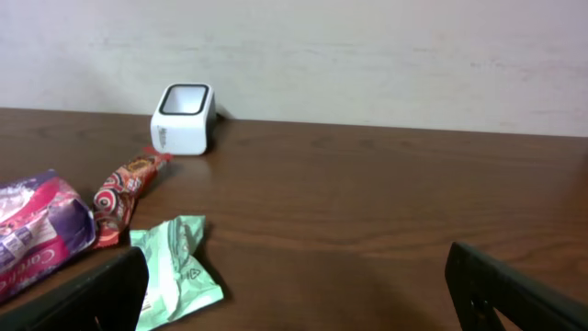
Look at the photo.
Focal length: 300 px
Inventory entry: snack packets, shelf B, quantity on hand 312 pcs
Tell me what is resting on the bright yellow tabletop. The tabletop is dark brown, not yellow, and it holds a few wrappers or packets and a white box-like object.
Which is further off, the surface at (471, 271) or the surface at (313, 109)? The surface at (313, 109).
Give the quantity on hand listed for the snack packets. 312 pcs
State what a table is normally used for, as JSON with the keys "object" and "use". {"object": "table", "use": "holding things on a flat surface"}
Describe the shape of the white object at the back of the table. It is a box-like block with rounded corners and a dark, roughly square area on top.
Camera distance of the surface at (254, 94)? 22.7 in.
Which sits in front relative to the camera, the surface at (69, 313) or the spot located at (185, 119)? The surface at (69, 313).
